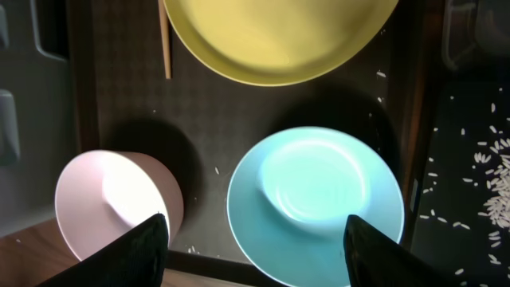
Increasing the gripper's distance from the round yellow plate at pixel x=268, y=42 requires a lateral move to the left.
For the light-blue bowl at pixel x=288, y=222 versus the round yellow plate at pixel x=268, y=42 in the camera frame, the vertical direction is down.
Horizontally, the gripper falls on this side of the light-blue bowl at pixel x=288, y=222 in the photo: left
